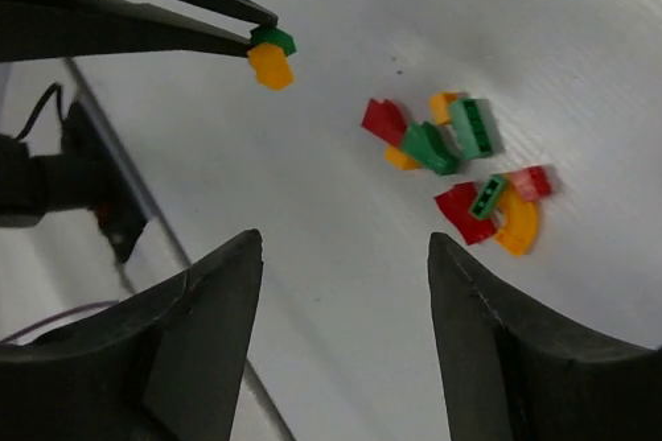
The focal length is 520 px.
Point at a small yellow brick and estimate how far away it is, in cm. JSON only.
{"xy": [267, 58], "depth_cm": 22.3}
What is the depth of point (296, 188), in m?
0.383
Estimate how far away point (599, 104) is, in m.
0.243
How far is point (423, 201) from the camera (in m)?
0.312
